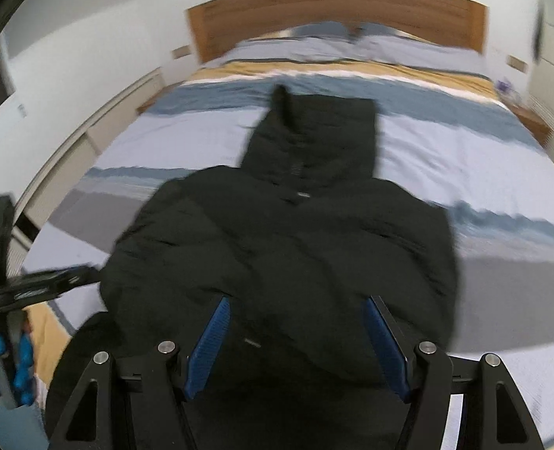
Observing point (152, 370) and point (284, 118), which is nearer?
point (152, 370)

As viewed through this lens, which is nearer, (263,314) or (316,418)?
(316,418)

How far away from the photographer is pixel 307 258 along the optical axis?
0.254 metres

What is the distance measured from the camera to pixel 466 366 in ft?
0.182

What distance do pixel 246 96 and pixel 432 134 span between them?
62.9 cm

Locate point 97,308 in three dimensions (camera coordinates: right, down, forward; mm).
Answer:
(-352, 153, 352)

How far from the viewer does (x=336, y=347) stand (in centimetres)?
18.8

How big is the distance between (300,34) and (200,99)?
717 mm

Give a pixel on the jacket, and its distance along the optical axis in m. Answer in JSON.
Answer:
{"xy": [284, 251], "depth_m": 0.273}

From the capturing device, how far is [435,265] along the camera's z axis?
0.222 m

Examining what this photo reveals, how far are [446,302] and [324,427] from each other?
176 millimetres

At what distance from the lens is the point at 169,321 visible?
9.94 inches

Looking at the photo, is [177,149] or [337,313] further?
[177,149]

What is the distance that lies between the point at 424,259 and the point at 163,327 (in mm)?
314

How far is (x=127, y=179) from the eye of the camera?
591mm

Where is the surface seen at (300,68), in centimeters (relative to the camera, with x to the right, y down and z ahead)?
(8.9, -69.7, 90.8)

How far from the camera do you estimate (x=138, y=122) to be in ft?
2.738

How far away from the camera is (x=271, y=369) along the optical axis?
206mm
